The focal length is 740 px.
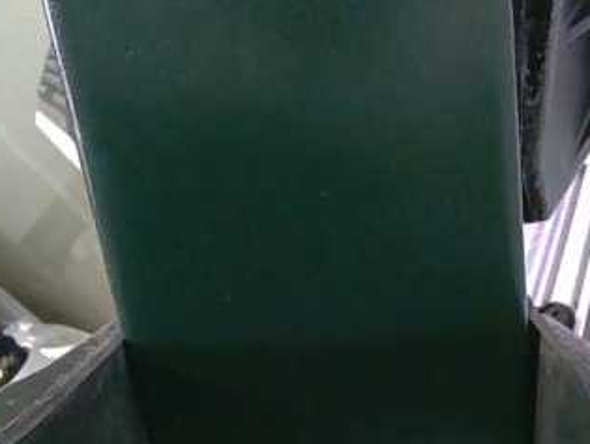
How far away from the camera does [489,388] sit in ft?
0.425

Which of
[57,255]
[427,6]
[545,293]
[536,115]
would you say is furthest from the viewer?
[57,255]

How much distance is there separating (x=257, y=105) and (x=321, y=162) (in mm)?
14

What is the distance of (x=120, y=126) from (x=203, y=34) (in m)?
0.020

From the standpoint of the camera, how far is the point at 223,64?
0.118 meters

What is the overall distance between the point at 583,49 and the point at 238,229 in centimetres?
9.4

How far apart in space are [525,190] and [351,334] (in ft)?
0.153

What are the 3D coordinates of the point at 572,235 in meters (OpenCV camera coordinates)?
(0.287, 0.013, 0.740)

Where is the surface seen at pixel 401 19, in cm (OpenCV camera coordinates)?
(1.7, -3.2, 11.6)

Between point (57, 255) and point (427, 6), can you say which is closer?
point (427, 6)

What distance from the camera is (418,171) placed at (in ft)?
0.399

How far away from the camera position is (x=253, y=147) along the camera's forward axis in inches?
4.78

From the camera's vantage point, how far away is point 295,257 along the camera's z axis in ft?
0.412

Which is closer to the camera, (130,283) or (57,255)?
(130,283)

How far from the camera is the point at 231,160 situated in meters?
0.122

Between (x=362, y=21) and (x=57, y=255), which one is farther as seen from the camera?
(x=57, y=255)

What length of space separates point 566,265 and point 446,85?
0.648 metres

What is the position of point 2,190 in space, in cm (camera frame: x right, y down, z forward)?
(-84.7, -9.2, 218.8)

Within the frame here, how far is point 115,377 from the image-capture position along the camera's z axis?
0.389ft

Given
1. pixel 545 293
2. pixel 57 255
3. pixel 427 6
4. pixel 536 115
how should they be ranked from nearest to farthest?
pixel 427 6 → pixel 536 115 → pixel 545 293 → pixel 57 255

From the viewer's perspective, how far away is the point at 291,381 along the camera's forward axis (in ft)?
0.427

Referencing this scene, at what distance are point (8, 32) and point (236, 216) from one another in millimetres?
1718

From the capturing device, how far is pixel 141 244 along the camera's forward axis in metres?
0.125
